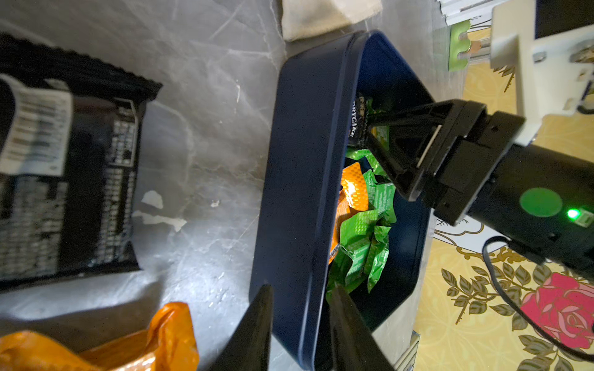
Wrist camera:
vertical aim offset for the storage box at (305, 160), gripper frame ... 1.8 inches up
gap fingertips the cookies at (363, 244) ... 4.6 inches
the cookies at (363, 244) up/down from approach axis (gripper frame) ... 2.0 inches down
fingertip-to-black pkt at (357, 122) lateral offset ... 1.9 inches right
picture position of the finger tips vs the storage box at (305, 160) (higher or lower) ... lower
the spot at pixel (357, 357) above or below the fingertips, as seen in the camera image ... below
